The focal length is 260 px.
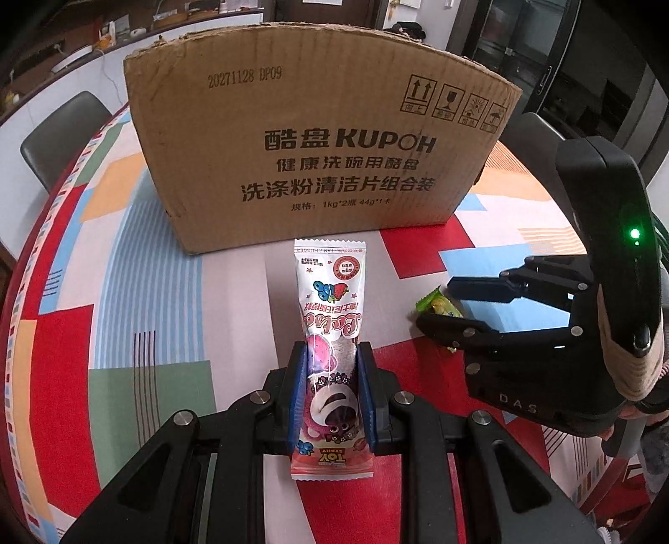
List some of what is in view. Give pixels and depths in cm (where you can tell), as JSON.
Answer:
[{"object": "dark chair", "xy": [63, 138]}, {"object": "green packet", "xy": [437, 306], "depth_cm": 16.5}, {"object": "cardboard box", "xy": [318, 138], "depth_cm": 12.0}]

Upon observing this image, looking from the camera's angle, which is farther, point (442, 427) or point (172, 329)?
point (172, 329)

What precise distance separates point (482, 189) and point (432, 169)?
187mm

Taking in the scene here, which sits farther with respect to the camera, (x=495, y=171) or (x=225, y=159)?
(x=495, y=171)

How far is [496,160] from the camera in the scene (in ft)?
1.142

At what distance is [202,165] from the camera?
11.3cm

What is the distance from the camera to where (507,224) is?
10.01 inches

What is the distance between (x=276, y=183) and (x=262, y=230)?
0.142 ft

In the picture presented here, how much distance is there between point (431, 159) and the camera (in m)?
0.147

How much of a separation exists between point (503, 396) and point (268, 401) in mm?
103

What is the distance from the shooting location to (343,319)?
0.120 metres

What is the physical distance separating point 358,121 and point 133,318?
0.197 metres

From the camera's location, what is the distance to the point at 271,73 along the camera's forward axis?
8.1 cm

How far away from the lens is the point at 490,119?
119 millimetres

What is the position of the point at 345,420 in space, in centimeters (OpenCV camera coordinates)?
(0.6, 6.0, 10.3)

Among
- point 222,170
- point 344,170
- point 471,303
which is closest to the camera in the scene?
point 222,170

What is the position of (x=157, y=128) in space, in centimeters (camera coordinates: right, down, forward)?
(-8.3, -7.4, 8.4)

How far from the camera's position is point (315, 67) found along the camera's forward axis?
8.3 cm
